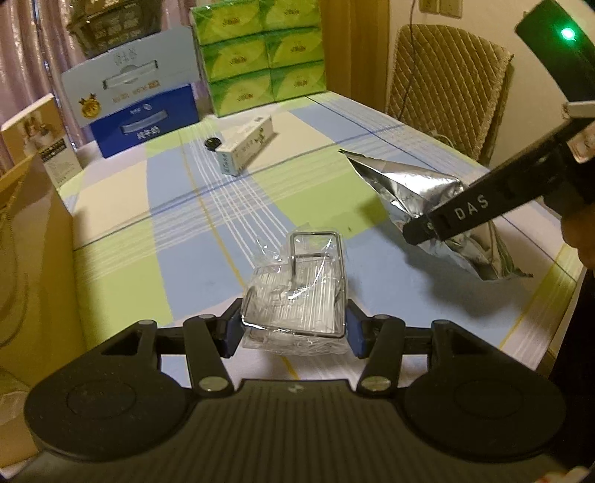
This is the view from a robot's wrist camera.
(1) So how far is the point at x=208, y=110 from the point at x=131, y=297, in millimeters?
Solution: 488 millimeters
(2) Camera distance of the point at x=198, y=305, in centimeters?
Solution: 22.8 centimeters
